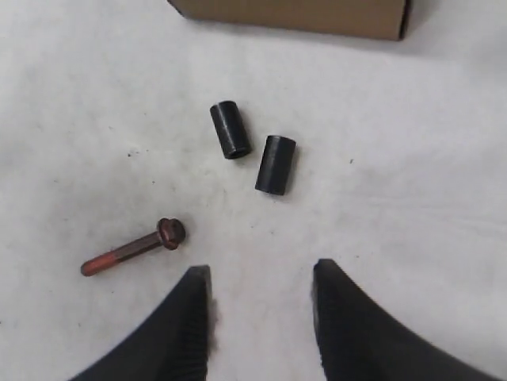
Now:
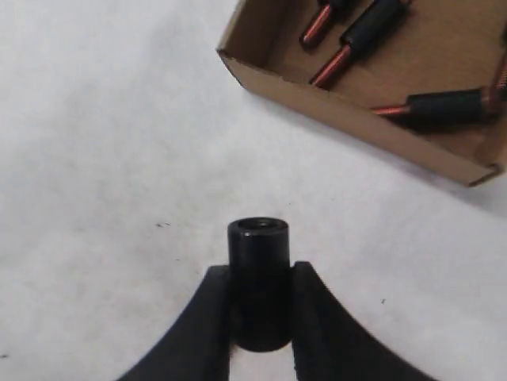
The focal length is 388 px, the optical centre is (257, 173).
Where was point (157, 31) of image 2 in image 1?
out of view
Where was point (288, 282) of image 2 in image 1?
on the gripper
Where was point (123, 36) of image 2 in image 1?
out of view
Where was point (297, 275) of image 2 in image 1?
on the gripper
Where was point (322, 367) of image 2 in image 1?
on the gripper
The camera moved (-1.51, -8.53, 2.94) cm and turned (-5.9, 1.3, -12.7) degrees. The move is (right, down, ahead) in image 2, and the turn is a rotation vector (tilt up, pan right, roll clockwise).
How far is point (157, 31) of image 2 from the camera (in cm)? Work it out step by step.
Match in image 1: out of view, so can't triangulate
Estimated depth ≈ 21.7 cm
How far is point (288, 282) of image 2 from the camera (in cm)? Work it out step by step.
Match in image 1: it moves with the camera, so can't triangulate
Estimated depth ≈ 10.3 cm
